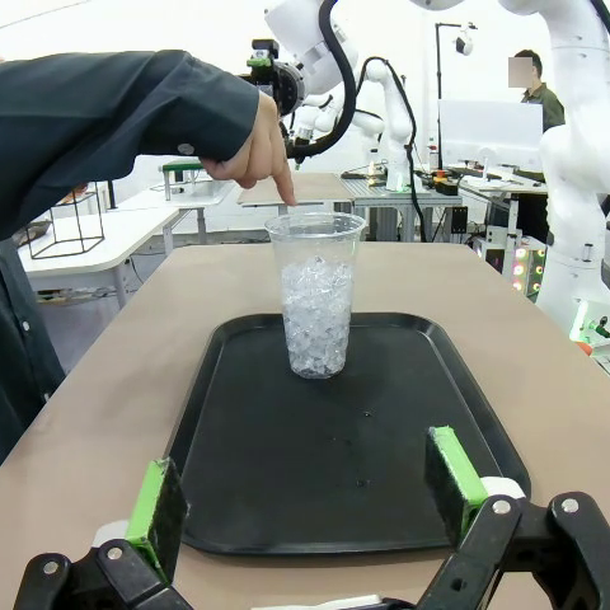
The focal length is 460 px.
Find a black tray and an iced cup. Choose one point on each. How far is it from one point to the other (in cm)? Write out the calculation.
Black tray: at (386, 421), depth ≈ 37.8 cm
Iced cup: at (317, 306), depth ≈ 40.3 cm
Difference across the image ≈ 11.4 cm
Depth difference = 40.3 - 37.8 = 2.5 cm
Straight-line distance = √(difference across the image² + depth difference²) = √(11.4² + 2.5²) = 11.7 cm
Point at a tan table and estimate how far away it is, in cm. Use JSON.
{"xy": [590, 421], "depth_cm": 35.4}
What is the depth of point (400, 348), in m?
0.494
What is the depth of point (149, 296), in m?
0.665
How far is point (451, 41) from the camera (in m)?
2.995
